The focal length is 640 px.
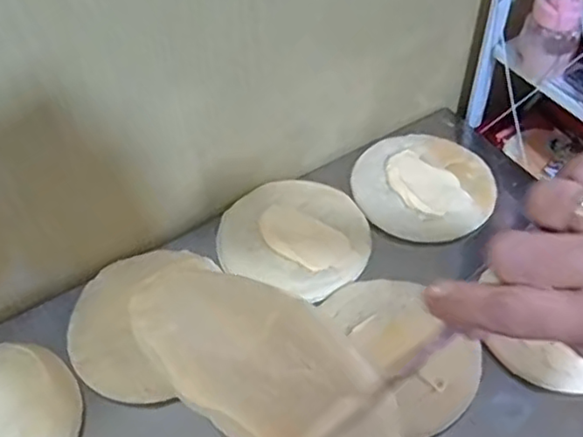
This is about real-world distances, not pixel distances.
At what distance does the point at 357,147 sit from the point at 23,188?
0.48 metres

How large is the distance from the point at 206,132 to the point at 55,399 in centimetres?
35.3

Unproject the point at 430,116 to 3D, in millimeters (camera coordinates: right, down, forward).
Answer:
(224, -164, 1017)

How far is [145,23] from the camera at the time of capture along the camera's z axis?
63.4 cm

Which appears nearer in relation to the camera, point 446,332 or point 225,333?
point 446,332

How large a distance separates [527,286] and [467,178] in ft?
2.28

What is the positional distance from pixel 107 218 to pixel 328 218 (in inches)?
11.17

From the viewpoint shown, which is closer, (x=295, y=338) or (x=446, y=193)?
(x=295, y=338)

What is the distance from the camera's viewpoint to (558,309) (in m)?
0.23

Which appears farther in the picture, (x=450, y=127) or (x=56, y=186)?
(x=450, y=127)

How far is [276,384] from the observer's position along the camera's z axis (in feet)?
1.07

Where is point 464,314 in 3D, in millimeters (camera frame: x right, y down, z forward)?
(69, 38, 252)

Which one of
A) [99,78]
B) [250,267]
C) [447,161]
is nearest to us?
[99,78]

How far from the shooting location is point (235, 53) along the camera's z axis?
0.74 meters

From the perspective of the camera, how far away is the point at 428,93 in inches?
39.46

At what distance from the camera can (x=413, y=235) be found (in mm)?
861

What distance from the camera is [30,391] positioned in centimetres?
71.5

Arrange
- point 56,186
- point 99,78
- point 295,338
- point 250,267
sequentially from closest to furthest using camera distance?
1. point 295,338
2. point 99,78
3. point 56,186
4. point 250,267

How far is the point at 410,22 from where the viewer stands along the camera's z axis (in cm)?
93.1

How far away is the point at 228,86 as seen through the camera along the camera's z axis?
770mm

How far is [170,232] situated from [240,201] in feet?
0.34

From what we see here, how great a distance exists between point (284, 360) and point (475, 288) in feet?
0.45

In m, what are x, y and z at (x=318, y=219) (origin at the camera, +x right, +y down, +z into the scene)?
(0.037, 0.002, 0.862)
